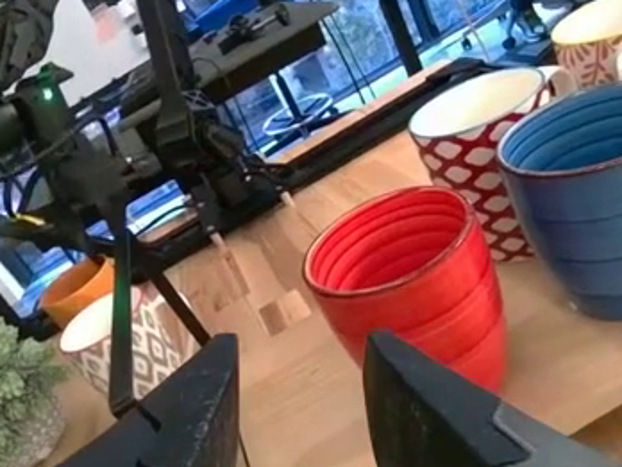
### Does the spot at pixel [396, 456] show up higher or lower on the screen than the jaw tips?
The spot at pixel [396, 456] is lower in the photo.

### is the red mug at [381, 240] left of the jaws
no

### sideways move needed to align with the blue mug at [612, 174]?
Should be 14.5cm to the right.

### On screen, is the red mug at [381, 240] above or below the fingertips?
The red mug at [381, 240] appears above the fingertips in the photo.

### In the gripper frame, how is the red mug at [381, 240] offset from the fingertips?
You'd move 6.4cm to the right, 4.9cm down and 20.9cm forward.

